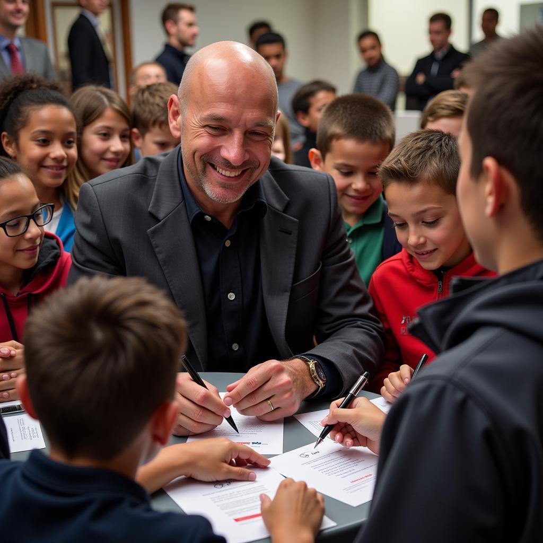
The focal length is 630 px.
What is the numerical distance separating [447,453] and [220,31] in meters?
9.13

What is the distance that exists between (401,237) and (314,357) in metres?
0.56

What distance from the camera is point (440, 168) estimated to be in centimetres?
197

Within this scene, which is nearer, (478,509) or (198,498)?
(478,509)

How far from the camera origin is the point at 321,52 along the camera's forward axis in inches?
397

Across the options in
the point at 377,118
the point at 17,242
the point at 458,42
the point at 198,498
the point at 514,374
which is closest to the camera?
the point at 514,374

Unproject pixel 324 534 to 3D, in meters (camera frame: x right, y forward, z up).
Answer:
(0.09, 1.09, -0.45)

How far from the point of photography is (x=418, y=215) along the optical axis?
2.00 m

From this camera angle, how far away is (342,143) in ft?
8.92

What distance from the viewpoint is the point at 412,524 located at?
31.9 inches

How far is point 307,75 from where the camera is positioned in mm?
10156

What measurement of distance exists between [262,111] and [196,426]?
3.09 ft

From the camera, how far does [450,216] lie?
1978 millimetres

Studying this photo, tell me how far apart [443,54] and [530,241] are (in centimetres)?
711

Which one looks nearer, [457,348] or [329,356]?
[457,348]

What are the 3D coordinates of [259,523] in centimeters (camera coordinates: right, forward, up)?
(-2, 110, -44)

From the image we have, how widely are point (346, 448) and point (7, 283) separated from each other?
137cm

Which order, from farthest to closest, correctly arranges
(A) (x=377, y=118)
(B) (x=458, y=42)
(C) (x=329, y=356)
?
1. (B) (x=458, y=42)
2. (A) (x=377, y=118)
3. (C) (x=329, y=356)

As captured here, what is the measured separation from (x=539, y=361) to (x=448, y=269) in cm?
132

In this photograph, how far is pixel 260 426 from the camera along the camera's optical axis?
149 centimetres

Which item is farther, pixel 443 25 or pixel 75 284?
pixel 443 25

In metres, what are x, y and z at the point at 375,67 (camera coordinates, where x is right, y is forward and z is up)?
(1.27, 7.75, 2.50)

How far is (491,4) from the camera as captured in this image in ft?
29.3
